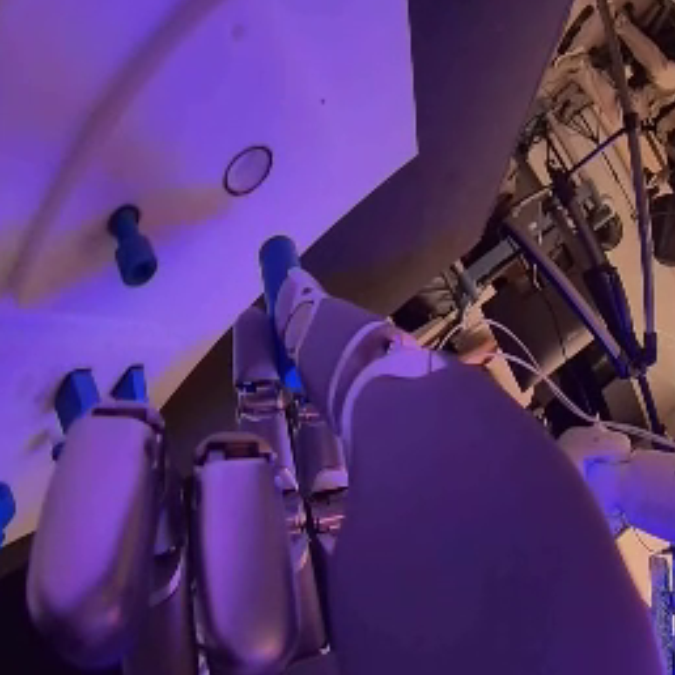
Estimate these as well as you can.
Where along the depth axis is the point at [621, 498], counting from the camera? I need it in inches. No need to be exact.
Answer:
12
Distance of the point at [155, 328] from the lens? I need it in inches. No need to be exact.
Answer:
7
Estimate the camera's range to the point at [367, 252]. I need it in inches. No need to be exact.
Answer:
13
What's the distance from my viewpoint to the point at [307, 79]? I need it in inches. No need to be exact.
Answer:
5
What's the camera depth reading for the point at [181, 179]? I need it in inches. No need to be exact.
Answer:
5
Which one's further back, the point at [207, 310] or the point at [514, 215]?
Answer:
point at [514, 215]
